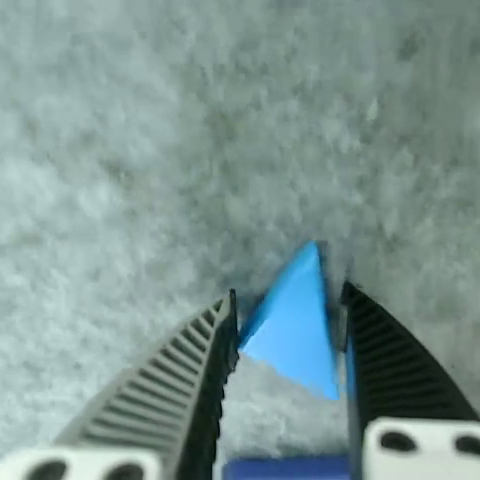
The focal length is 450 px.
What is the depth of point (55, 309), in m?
0.119
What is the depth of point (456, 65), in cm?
9.9
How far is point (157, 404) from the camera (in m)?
0.085
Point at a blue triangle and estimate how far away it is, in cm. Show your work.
Pixel: (286, 332)
Opposite edges: (243, 331), (326, 320)
Span in the image = √((326 - 243)² + (331 - 320)²) = 84 px
Actual span ≈ 2.2 cm
Depth = focal length × actual span / span in the image = 450 × 2.2 / 84 = 11.8 cm
